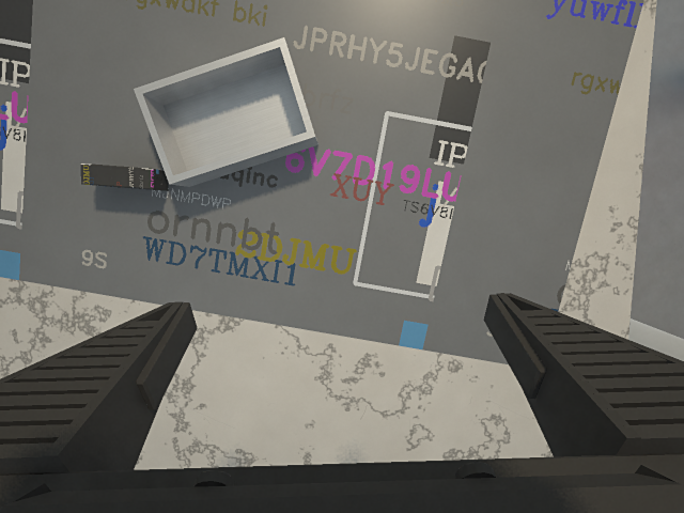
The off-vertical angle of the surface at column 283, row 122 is 90 deg.
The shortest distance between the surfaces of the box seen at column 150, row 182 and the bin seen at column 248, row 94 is 1.1 cm.
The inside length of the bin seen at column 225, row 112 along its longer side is 9.7 cm.
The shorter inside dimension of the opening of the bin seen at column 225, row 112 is 5.6 cm.
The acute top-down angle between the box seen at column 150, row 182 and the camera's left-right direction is 4 deg.
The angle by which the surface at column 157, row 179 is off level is 88 deg.
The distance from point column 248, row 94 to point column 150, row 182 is 9.6 cm.
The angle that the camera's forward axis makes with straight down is 8 deg.
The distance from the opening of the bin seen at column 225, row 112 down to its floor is 2.7 cm.
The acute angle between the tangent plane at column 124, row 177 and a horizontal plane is 0 deg.
